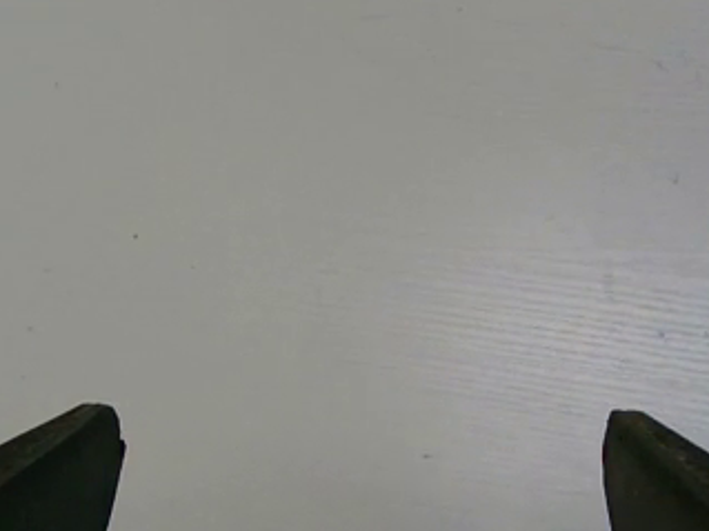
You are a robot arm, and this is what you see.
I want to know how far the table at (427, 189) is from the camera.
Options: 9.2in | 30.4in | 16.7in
16.7in
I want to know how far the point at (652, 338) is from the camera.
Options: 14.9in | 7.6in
14.9in
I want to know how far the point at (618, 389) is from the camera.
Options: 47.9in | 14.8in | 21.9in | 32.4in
14.8in
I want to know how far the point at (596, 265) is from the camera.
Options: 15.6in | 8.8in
15.6in
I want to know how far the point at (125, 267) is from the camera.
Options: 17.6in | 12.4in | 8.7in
17.6in
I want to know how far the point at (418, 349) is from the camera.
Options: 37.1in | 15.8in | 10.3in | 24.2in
15.8in
